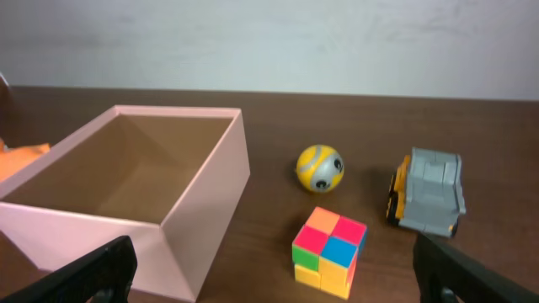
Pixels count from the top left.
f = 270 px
Question: Starting above the yellow ball, does the gripper need to move left in the image to reach the grey-yellow toy truck?
Answer: no

Question: Which side of the yellow ball, right or left from the camera's view, is farther from the grey-yellow toy truck for a hand to reach in?
Answer: left

Question: A scanner reads this picture one horizontal line at a time, beginning with the top line. Which of the multicoloured cube at (328,244) or the yellow ball does it reach first?
Answer: the yellow ball

